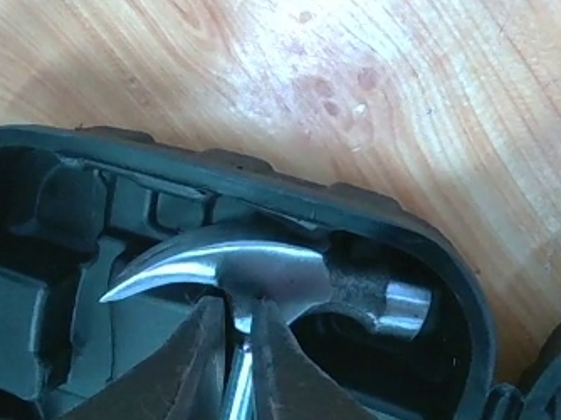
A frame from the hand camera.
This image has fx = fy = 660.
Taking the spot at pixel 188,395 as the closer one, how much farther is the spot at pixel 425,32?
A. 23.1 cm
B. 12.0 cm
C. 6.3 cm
C.
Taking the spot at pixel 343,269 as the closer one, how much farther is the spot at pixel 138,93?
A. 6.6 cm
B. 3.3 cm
B.
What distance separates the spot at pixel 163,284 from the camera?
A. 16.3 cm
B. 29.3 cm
A.
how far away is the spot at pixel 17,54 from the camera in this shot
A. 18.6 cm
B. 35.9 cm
A.
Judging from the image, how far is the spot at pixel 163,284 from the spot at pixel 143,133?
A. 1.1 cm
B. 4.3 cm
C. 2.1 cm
B.
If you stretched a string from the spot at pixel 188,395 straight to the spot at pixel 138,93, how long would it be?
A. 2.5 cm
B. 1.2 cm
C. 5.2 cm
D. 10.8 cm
D.
